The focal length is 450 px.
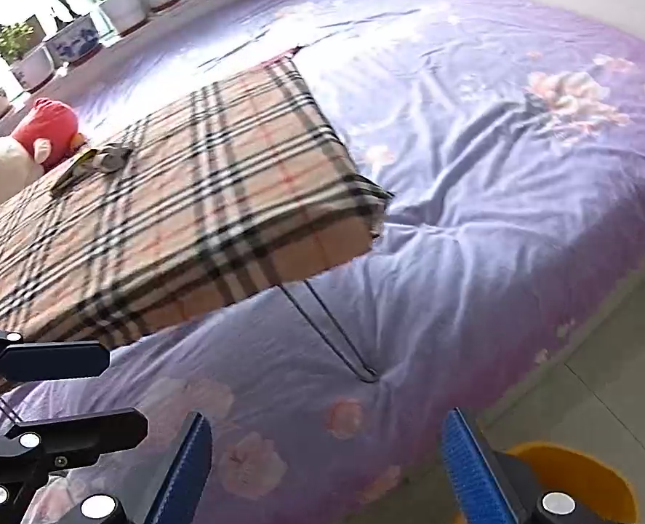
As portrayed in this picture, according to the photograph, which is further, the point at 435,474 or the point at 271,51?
the point at 271,51

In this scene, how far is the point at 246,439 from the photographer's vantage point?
459 mm

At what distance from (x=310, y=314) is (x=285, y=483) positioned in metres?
0.21

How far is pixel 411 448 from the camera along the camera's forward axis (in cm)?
47.9

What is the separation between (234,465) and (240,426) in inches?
1.76

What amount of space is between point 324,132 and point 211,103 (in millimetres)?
219

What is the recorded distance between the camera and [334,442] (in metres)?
0.46

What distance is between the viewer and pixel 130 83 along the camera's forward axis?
5.221 feet

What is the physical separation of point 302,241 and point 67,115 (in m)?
1.40

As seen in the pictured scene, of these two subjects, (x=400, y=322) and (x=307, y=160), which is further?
(x=400, y=322)

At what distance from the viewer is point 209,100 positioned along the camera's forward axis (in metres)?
0.50

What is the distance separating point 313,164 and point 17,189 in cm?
127.5

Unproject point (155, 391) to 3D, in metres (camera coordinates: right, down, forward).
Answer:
(-0.223, 0.168, 0.547)

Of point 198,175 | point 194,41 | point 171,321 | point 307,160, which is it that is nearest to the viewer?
point 171,321

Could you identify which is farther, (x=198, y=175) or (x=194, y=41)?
(x=194, y=41)

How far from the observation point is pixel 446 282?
52.4cm

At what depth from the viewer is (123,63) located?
1.73m

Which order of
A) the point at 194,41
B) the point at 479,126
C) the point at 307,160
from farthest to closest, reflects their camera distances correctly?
the point at 194,41, the point at 479,126, the point at 307,160

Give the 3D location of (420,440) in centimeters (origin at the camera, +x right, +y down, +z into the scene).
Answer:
(11.5, 20.6, 48.3)

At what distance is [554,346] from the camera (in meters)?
0.55

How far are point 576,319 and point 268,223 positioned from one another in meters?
0.48

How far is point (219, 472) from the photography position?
0.45m

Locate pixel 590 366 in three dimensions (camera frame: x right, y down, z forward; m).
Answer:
(0.604, 0.223, 0.860)
